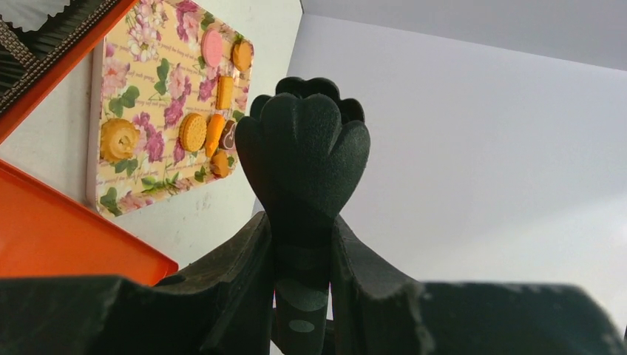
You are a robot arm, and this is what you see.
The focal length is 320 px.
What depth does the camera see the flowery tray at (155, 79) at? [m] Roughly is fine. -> ~0.32 metres
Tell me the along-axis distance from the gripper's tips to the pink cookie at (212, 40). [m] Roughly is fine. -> ~0.31 metres
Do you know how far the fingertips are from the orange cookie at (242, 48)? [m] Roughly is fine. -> ~0.40 metres
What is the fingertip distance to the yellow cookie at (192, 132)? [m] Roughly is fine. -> ~0.29 metres
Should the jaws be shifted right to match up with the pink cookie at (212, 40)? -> No
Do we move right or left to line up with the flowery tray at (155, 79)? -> Left
